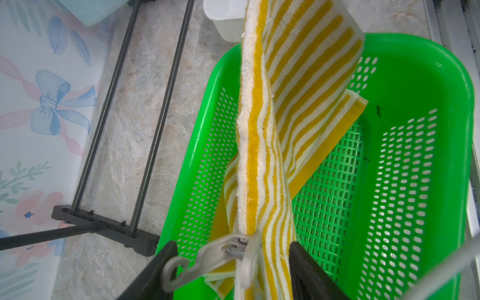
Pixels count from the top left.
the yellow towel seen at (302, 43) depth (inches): 5.8
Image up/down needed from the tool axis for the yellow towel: up
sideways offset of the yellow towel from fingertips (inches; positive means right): +2.3
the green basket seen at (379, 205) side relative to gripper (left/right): right
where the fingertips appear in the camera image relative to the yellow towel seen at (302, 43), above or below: below
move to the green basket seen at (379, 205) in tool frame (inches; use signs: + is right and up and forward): [+6.8, -2.2, +3.6]
